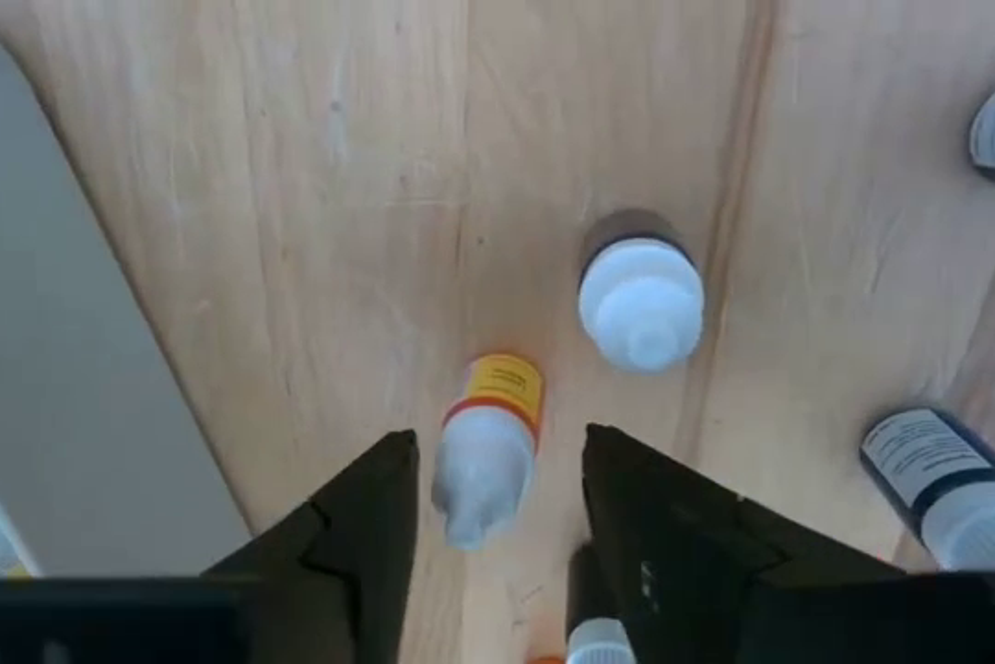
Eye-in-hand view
Query: To put the white cap at (642, 296) at the small white-capped bottle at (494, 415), which way in the frame must it move? Answer with up or down.
Result: down
Query: Is a finger opening of 2.9 cm too small for the white cap at (642, 296)? (Y/N)
Result: N
